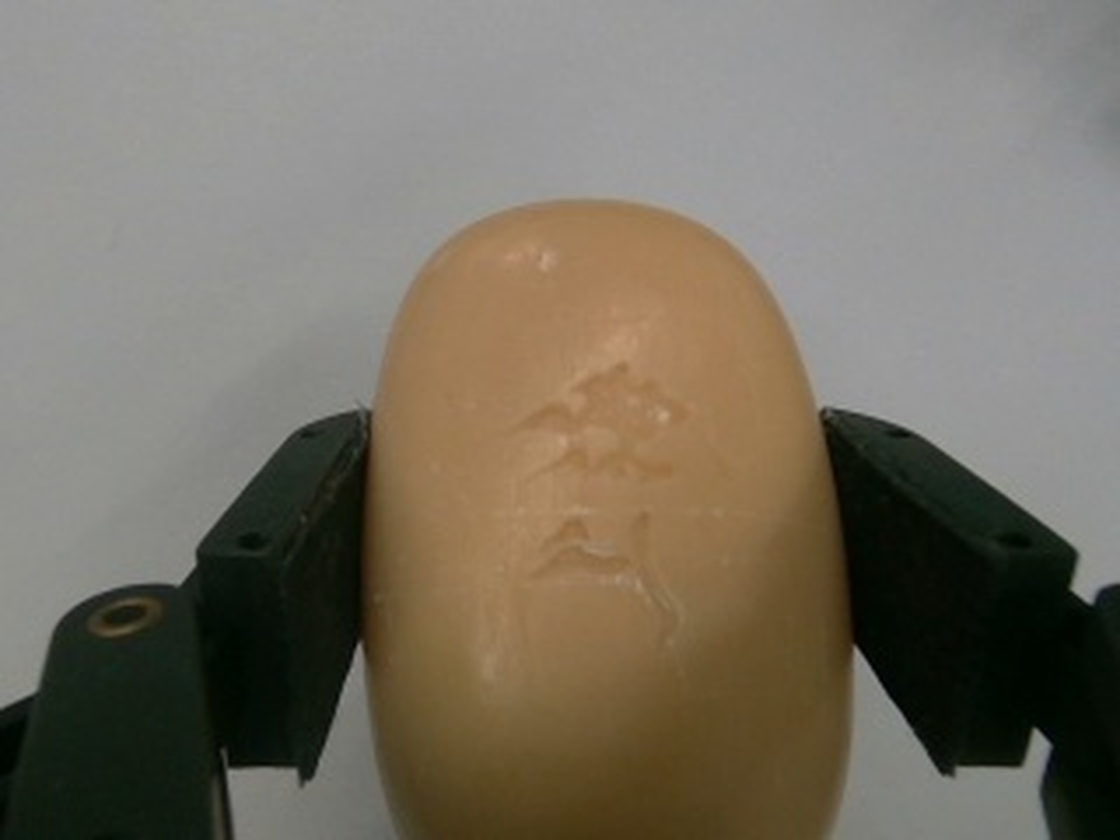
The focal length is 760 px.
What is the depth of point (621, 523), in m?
0.076
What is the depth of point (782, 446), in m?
0.084
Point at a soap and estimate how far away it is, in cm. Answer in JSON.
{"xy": [607, 638], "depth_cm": 7.2}
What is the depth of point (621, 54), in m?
0.220
